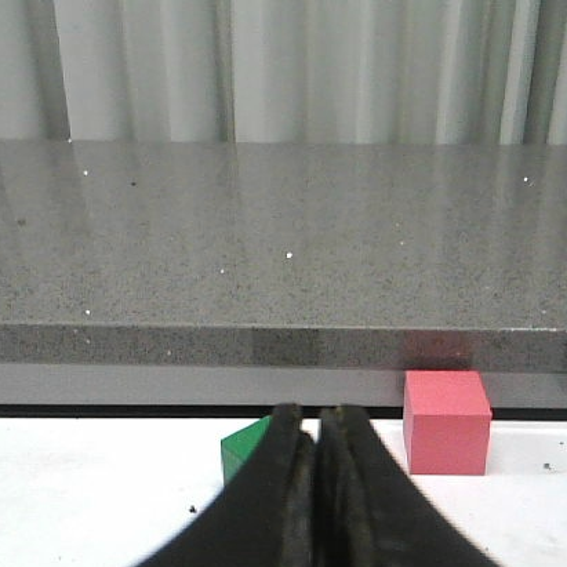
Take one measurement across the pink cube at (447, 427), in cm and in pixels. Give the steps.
True span ≈ 8.2 cm
Opposite edges: (447, 370), (447, 473)
Apparent span = 473 - 370 = 103 px
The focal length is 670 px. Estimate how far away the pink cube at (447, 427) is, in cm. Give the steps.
Distance from the camera = focal length × true span / apparent span = 670 × 8.2 / 103 = 53.3 cm
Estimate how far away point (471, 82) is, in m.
1.113
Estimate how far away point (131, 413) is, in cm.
61.0
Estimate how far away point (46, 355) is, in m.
0.578
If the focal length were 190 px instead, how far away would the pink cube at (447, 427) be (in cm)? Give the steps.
Distance from the camera = focal length × true span / apparent span = 190 × 8.2 / 103 = 15.1 cm
